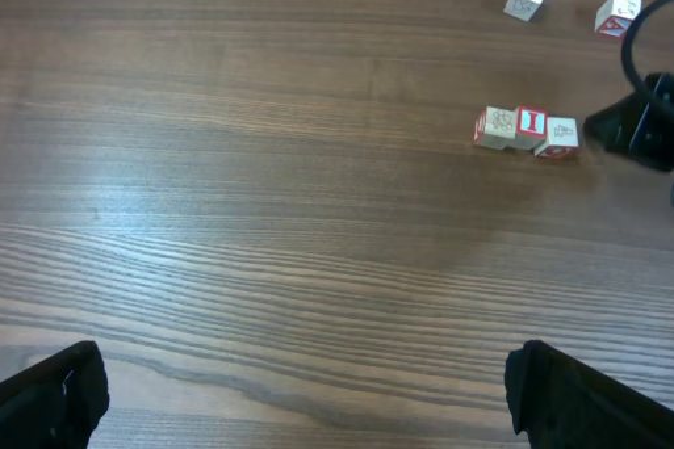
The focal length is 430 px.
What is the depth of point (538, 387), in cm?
8.9
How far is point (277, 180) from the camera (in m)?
0.424
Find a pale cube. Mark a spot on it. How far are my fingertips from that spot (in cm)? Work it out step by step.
Where the fingertips would meet: pixel (309, 364), depth ≈ 9.5 cm
Pale cube: pixel (620, 9), depth ≈ 45.5 cm
Ahead = object depth - fingertip depth = 45.5 - 9.5 = 36.0 cm
Right of the fingertips ≈ 33.2 cm
Down from the fingertips ≈ -25.4 cm
Distance = sqrt(ahead^2 + right^2 + down^2) = sqrt(36.0^2 + 33.2^2 + (-25.4)^2) = 55.2 cm
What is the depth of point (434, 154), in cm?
43.6
